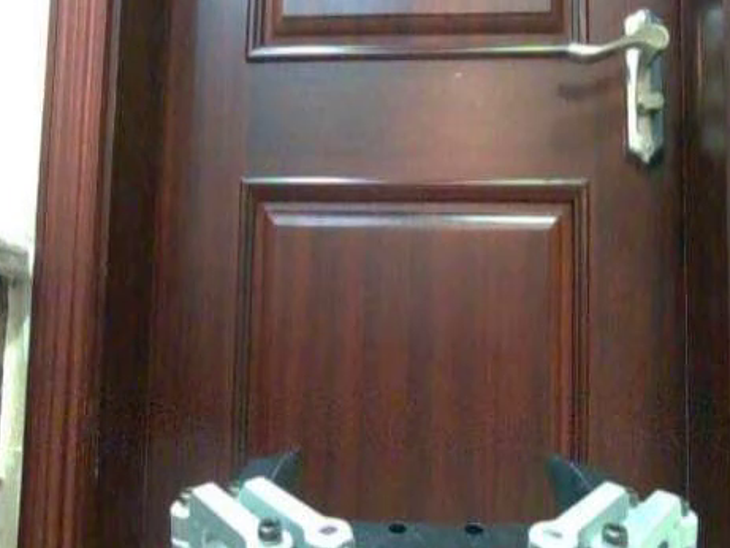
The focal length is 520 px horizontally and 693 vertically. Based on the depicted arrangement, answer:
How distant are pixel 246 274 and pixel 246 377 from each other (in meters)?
0.098

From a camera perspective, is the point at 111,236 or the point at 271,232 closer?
the point at 111,236

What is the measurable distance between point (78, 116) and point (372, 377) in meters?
0.400

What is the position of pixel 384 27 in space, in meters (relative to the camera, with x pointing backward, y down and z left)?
(-0.669, -0.238, -0.026)

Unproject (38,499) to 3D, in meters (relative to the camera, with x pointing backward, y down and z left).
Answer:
(-0.556, 0.179, 0.343)

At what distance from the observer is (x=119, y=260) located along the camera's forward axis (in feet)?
1.991

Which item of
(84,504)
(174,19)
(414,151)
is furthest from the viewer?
(174,19)

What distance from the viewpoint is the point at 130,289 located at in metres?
0.624

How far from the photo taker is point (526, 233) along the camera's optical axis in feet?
2.036

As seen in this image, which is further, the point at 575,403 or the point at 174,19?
the point at 174,19

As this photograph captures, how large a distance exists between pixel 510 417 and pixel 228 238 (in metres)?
0.390

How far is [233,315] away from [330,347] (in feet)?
0.417

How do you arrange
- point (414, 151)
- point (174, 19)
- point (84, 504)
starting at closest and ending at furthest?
point (84, 504) → point (414, 151) → point (174, 19)

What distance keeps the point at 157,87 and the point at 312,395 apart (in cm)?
35.2

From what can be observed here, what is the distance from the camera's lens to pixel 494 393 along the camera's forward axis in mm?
610

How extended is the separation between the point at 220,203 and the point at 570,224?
441 mm

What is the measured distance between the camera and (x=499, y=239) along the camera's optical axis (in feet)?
2.050

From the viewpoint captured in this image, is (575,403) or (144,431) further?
(144,431)

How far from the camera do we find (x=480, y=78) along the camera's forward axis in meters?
0.644

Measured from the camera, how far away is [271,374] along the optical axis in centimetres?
65.0

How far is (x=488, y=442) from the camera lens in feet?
1.991

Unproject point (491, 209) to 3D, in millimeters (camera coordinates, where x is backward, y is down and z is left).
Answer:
(-629, -59, -158)

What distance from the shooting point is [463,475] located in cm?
60.8
